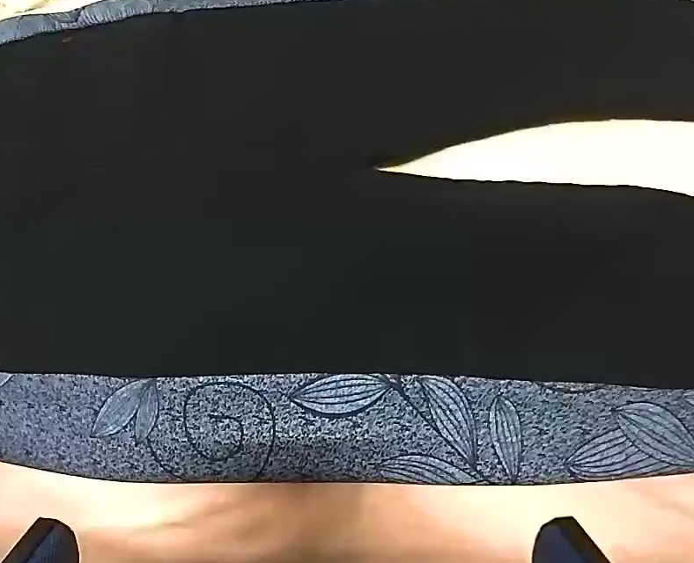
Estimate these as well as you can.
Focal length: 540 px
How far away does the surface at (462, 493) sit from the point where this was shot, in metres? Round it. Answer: Close to 0.24 m.
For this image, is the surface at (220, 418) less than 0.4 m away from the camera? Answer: Yep.
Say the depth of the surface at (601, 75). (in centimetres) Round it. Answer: It's about 33 cm away.
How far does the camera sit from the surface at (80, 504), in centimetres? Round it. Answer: Maybe 26 cm.
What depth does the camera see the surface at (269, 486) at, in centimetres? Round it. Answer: Close to 25 cm.
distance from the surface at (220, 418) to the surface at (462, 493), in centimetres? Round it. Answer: roughly 13 cm
